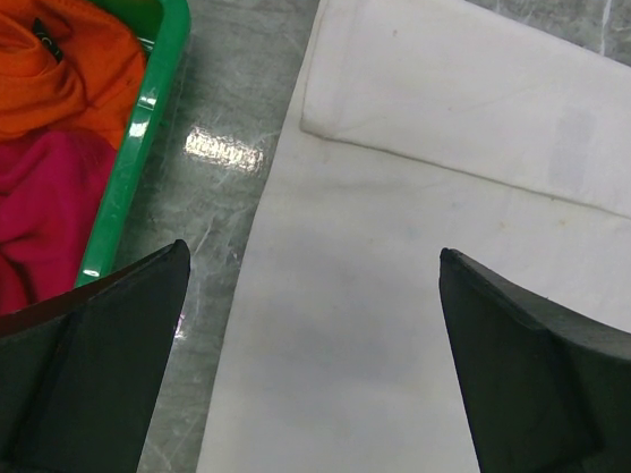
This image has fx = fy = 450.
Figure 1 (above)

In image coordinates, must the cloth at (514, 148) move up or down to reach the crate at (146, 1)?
up
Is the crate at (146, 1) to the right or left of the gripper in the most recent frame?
left
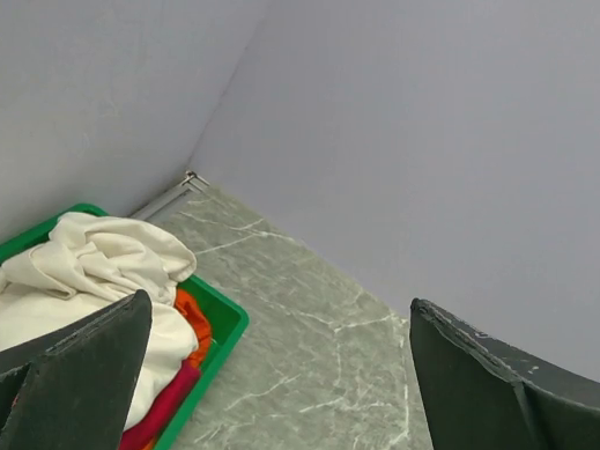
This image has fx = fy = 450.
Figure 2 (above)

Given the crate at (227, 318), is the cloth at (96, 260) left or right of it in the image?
left
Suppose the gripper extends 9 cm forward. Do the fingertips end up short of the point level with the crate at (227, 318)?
yes
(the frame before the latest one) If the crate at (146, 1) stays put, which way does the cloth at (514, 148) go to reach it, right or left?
left
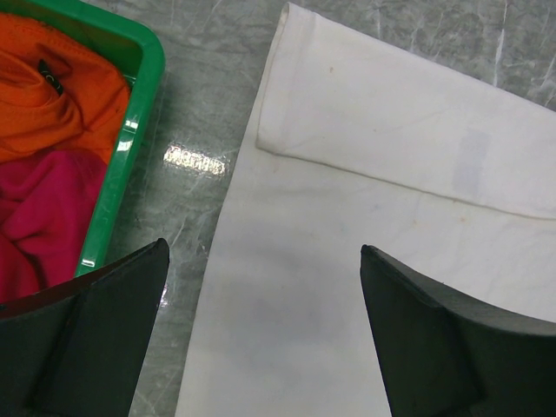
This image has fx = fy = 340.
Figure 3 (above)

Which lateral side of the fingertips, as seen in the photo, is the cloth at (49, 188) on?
left
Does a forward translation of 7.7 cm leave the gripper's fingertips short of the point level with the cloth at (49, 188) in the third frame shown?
no
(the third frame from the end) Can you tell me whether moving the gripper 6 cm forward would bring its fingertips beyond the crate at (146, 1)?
no
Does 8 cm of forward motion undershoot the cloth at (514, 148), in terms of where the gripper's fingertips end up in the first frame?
yes
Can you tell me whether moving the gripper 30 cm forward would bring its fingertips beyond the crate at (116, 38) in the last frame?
yes
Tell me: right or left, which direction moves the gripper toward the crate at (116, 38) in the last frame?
left
